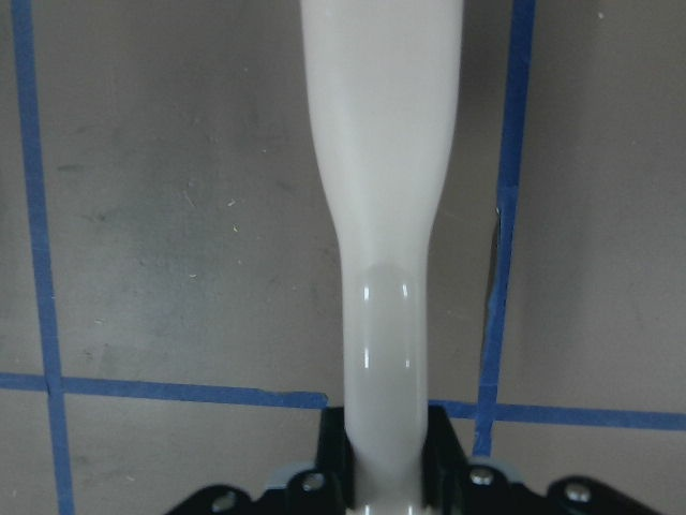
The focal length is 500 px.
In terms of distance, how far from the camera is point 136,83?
0.238m

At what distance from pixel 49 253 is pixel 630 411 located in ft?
1.027

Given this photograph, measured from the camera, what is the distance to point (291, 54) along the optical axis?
0.230m

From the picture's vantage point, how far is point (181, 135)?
0.242 m

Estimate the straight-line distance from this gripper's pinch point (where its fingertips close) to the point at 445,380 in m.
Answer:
0.106

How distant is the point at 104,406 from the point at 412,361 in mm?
219

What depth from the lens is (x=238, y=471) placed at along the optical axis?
0.919 ft

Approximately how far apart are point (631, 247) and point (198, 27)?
22.9cm

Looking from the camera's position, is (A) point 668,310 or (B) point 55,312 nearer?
(A) point 668,310

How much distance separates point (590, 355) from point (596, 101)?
123 mm

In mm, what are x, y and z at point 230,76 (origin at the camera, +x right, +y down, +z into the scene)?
(-54, -86, 235)

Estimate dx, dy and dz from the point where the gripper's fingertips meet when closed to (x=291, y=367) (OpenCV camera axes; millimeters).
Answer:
(-41, 0, 104)

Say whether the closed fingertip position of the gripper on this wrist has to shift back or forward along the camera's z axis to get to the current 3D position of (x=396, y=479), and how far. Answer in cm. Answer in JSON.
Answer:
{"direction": "back", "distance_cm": 3.0}

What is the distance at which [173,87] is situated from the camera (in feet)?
0.779

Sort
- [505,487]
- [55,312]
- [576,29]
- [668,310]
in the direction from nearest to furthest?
[505,487], [576,29], [668,310], [55,312]

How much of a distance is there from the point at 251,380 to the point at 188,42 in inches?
6.76

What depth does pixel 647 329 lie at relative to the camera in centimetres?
24.6

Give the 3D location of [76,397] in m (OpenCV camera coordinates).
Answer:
(-0.150, 0.077, 0.277)

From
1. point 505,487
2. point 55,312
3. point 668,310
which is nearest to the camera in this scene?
point 505,487

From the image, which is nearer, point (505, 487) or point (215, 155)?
point (505, 487)

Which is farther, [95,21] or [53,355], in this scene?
[53,355]

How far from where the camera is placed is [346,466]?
131 mm

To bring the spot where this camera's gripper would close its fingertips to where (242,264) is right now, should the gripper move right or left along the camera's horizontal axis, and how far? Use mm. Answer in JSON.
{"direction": "left", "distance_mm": 64}

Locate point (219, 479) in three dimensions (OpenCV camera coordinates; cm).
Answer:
(-7.1, 12.5, 28.2)

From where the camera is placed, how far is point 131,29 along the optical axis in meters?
0.233

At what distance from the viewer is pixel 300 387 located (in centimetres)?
26.6

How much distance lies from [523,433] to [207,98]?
0.768 ft
